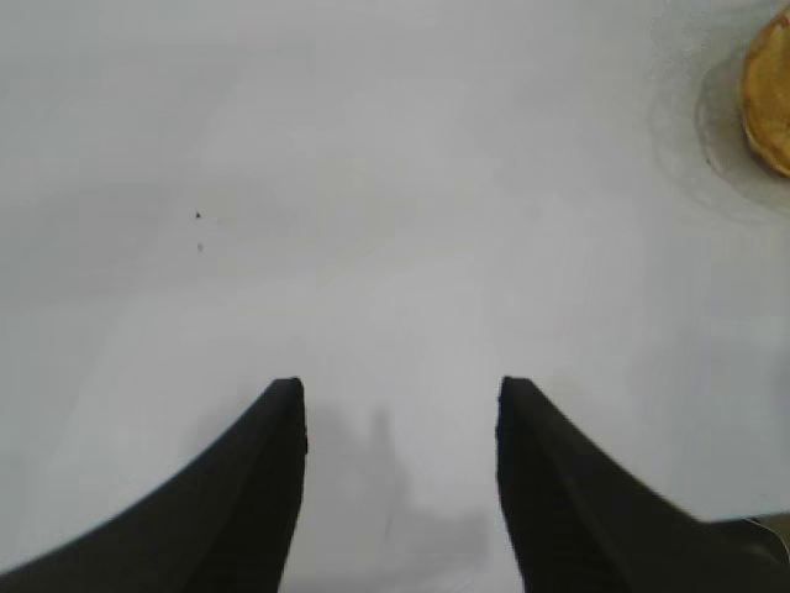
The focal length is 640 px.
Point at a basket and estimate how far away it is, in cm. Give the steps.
Position in the image: (767, 92)
Edge pixels: (763, 27), (763, 168)
Size in the image = 168 - 27 = 141 px
True size ~ 7.4 cm
Depth = focal length * true size / size in the image = 640 * 7.4 / 141 = 33.6 cm
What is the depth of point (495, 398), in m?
0.32
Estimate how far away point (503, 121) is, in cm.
36.1
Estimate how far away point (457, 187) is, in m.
0.35
